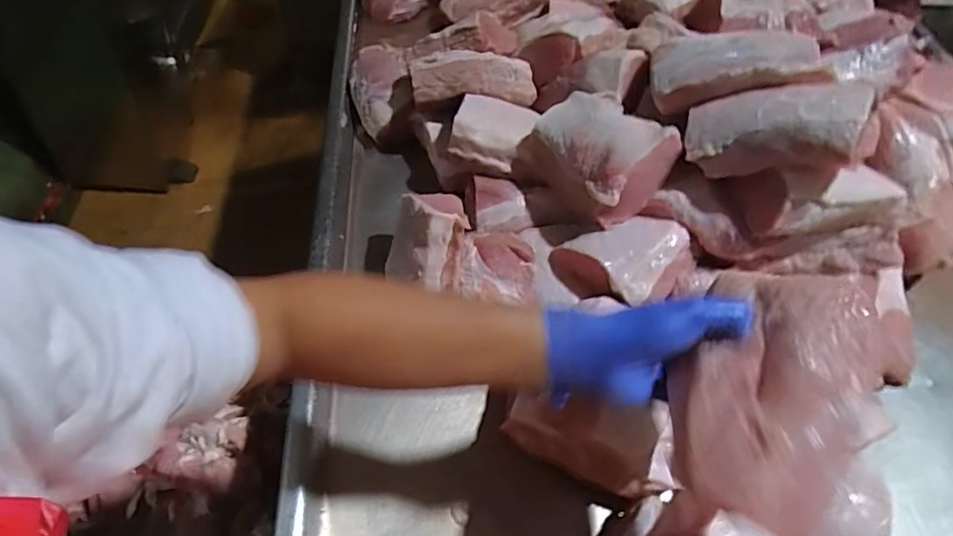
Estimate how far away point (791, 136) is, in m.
0.549
